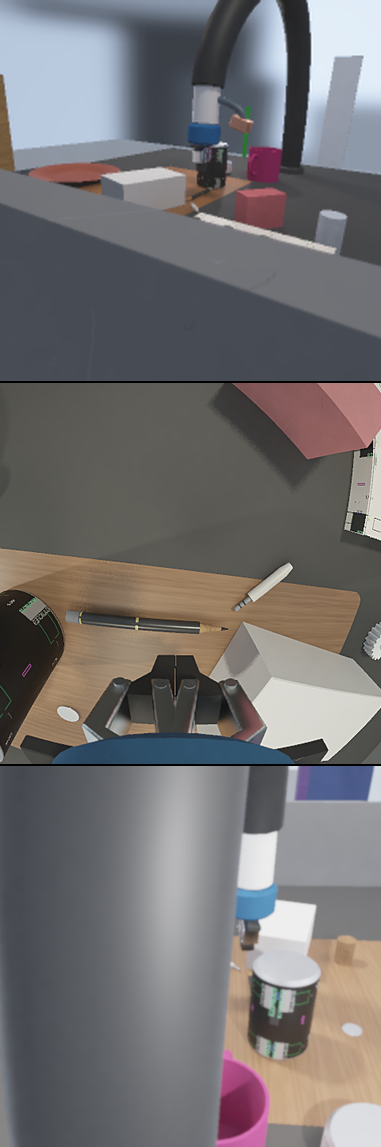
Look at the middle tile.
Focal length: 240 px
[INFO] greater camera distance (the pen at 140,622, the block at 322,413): pen
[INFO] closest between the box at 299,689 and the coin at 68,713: box
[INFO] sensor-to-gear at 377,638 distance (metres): 0.181
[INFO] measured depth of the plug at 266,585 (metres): 0.161
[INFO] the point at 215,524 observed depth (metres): 0.153
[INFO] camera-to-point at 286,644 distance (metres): 0.168
